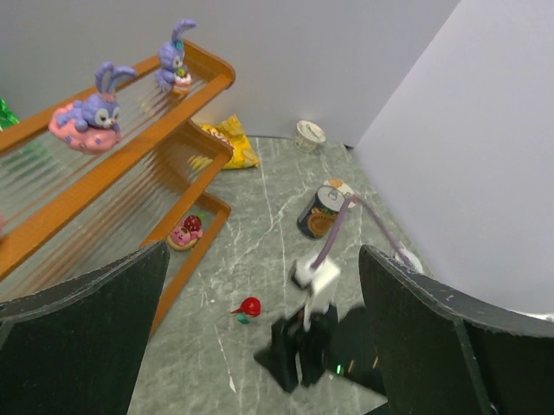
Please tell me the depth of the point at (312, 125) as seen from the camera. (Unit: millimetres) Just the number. 1006
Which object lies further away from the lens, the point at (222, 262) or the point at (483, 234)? point at (483, 234)
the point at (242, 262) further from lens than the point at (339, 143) no
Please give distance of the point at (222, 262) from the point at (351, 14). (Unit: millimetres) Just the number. 618
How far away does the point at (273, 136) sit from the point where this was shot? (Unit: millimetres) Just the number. 999
